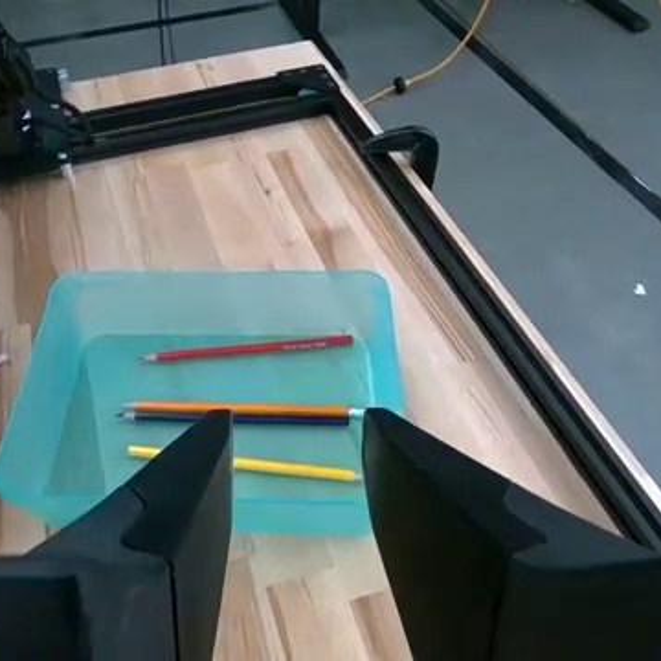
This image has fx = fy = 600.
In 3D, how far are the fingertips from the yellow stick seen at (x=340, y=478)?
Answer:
About 32.4 cm.
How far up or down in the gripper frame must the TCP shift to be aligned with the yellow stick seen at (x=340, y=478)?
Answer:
Down: 18.7 cm.
